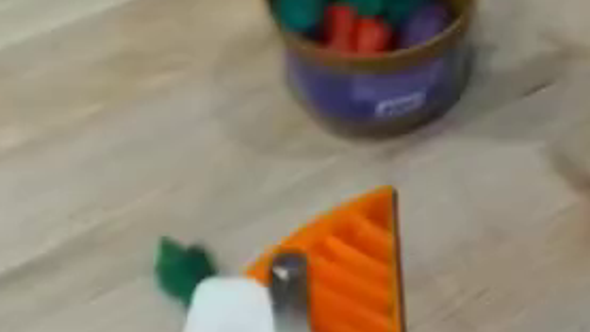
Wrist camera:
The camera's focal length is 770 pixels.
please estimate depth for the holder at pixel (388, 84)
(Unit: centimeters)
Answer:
Around 47.5 cm
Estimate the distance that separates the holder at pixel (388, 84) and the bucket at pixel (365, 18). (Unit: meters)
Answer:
Around 0.066 m
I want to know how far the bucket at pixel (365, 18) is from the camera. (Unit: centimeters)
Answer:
Around 51.8 cm
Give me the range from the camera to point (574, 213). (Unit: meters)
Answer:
Around 0.486 m
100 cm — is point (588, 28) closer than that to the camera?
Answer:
Yes
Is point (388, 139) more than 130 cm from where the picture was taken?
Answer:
No
